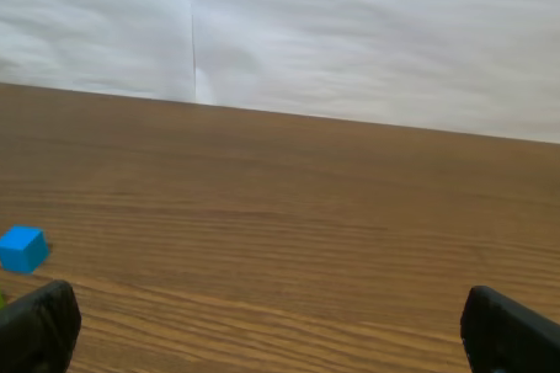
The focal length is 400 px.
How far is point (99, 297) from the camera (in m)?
0.32
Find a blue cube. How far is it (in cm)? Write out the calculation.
Location: (21, 246)
Endpoints: (4, 267), (40, 230)
Size in the image = √((40 - 4)² + (267 - 230)²) = 52 px
Physical size ≈ 4.1 cm
Distance = focal length · physical size / size in the image = 400 · 4.1 / 52 = 31.5 cm
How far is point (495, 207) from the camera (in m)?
0.45
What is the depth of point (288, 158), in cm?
52.1
